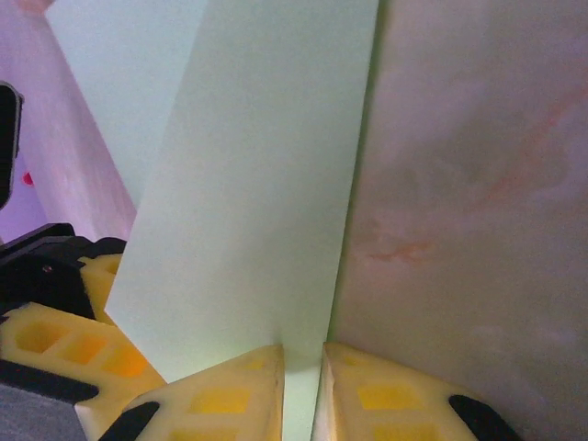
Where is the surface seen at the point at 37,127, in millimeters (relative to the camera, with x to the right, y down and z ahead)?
(-257, -93, 350)

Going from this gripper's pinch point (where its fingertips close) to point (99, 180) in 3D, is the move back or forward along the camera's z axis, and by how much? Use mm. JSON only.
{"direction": "forward", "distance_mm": 132}

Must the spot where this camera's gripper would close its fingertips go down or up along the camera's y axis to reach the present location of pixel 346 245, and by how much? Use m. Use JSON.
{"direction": "up", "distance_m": 0.031}

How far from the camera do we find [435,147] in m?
0.056

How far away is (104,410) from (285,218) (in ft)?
0.200

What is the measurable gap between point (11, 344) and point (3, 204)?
5.6cm

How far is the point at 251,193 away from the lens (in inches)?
3.36

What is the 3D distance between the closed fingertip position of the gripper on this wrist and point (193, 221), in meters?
0.047

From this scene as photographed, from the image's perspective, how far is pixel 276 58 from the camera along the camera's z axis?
72 mm

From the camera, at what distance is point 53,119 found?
27.6cm

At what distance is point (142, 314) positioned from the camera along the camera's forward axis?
0.357 ft

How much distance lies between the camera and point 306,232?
3.25 inches

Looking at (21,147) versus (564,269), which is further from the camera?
(21,147)

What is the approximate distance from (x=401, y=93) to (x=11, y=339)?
108 millimetres

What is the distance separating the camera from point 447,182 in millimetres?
57

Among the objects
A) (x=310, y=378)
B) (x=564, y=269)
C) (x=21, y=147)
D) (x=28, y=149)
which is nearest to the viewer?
(x=564, y=269)

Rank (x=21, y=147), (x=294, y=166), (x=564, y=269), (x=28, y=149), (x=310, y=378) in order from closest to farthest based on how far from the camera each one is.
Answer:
(x=564, y=269) → (x=294, y=166) → (x=310, y=378) → (x=28, y=149) → (x=21, y=147)

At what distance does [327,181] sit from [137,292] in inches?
2.84

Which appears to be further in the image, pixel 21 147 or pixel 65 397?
pixel 21 147

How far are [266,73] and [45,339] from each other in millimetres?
92

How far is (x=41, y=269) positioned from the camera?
0.125 metres

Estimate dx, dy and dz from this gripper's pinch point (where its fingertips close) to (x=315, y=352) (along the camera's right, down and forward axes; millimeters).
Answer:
(3, -2, 2)

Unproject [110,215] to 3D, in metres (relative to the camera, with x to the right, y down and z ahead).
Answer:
(-0.120, -0.004, 0.230)

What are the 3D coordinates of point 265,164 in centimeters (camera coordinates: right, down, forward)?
(-0.7, -1.3, 8.1)

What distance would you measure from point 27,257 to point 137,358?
6.1 cm

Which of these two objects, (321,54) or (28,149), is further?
(28,149)

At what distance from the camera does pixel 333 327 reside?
0.297 feet
